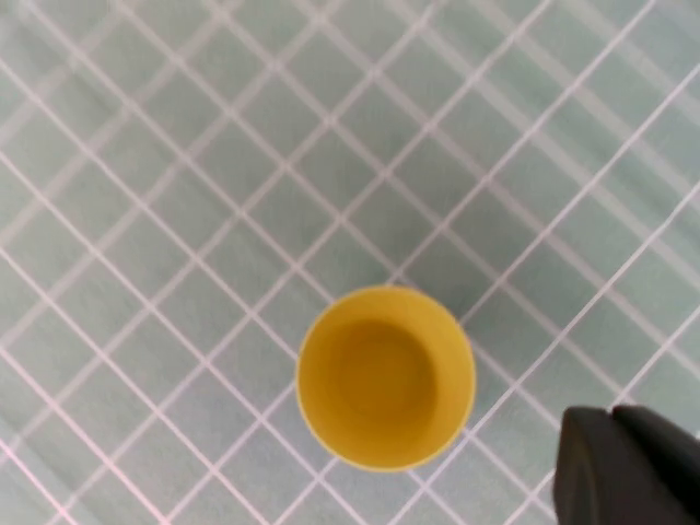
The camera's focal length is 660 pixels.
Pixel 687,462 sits 9.1cm from the camera.
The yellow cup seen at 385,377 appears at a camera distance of 36.7cm.
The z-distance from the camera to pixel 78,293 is 41.1cm.
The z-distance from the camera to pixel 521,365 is 39.5cm.
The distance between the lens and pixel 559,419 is 39.1cm.
